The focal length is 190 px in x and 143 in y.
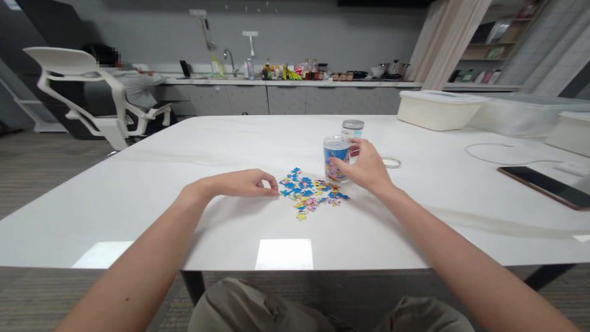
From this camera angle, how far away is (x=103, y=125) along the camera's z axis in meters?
1.556

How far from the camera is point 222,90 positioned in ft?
6.736

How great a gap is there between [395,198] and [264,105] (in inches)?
83.62

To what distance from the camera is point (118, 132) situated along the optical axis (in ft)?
5.262

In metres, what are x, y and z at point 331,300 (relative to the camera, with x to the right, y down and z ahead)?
(0.144, 0.697, 0.757)

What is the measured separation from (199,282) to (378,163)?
2.201 feet

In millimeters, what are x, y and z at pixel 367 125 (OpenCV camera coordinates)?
(346, -253, 911)

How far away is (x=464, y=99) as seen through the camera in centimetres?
67.1

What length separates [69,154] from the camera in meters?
1.919

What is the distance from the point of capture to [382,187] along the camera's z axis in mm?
295

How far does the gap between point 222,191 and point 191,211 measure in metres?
0.054

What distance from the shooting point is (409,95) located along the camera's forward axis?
0.774 meters

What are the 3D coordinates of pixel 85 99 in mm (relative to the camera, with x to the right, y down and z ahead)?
(-1622, -685, 1565)

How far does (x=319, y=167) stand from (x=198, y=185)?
27.3cm

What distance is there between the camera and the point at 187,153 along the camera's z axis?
522 millimetres

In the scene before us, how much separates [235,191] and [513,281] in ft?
1.155

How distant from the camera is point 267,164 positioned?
1.553ft
